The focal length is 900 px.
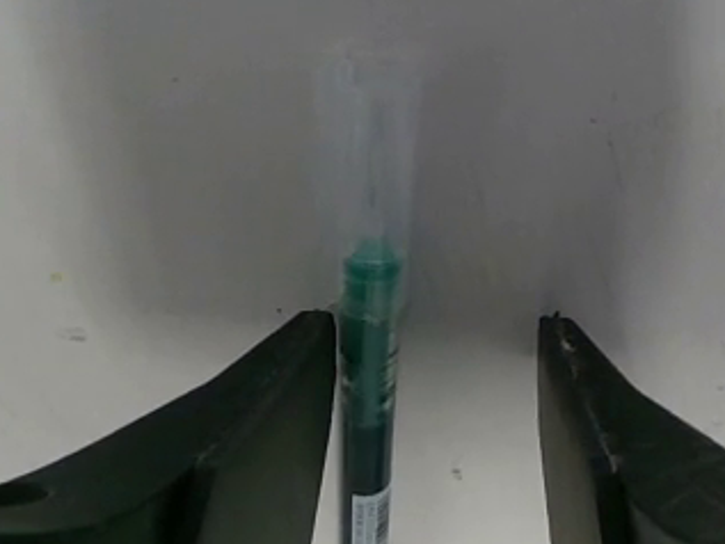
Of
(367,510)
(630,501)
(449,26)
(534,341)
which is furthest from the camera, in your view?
(367,510)

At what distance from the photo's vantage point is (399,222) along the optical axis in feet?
0.46

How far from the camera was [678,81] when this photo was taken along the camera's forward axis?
11.7cm

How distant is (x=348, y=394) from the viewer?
6.23 inches

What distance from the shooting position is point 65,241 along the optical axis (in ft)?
0.51

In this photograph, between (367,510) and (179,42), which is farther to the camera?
(367,510)

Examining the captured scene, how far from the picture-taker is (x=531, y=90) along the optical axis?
0.401 ft

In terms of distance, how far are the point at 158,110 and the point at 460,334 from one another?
0.199 feet

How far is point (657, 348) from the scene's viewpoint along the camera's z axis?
147 mm

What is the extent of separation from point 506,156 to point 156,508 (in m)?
0.08

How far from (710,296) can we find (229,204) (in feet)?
0.26

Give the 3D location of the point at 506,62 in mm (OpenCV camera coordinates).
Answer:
(20, -29, 121)

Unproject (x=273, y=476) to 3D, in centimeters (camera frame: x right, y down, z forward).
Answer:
(-1.0, 2.4, 10.8)

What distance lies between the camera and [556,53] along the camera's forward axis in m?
0.12

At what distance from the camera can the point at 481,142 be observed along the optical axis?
0.13m

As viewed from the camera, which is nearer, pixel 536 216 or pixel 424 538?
pixel 536 216

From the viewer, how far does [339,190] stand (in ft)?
0.46

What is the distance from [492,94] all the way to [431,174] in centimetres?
1.6

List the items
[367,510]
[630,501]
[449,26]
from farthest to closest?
[367,510]
[449,26]
[630,501]

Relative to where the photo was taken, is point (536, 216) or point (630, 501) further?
point (536, 216)

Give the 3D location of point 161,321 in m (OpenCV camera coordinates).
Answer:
(-0.035, 0.008, 0.163)

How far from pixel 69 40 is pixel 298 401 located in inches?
2.40

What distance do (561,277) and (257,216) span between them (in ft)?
0.16
